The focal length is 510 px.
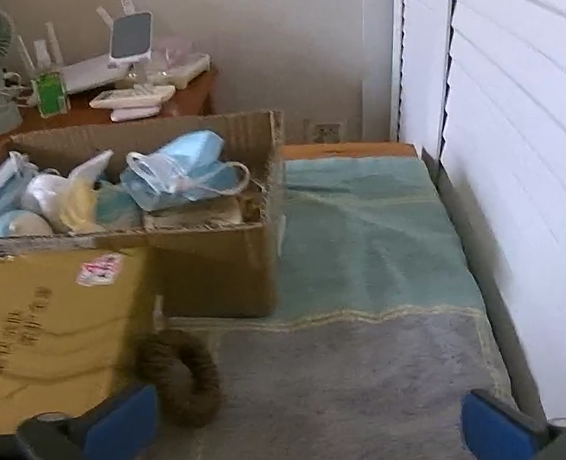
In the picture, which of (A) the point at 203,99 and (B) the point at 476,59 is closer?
(B) the point at 476,59

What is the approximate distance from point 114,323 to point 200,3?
2.683ft

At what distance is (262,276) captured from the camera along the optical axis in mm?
268

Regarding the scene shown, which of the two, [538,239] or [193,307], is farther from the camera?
[193,307]

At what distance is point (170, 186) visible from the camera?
11.03 inches

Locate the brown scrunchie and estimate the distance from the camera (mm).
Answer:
(184, 375), 230 mm

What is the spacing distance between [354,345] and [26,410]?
160mm

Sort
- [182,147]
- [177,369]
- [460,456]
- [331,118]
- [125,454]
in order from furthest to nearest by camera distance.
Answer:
[331,118] > [182,147] > [177,369] > [460,456] > [125,454]

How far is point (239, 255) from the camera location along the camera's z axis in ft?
0.85

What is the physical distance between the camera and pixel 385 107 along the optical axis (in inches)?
37.54

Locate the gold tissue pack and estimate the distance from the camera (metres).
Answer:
(53, 330), 0.205 metres

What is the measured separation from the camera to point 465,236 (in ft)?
1.22

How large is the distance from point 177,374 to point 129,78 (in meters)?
0.72

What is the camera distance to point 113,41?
0.71 m

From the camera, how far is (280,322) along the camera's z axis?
0.28m

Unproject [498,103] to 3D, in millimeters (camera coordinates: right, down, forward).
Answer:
(132, -80, 292)

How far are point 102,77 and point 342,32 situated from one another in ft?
1.43

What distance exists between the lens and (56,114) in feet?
2.56

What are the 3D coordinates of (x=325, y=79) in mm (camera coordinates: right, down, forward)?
(78, -289, 958)
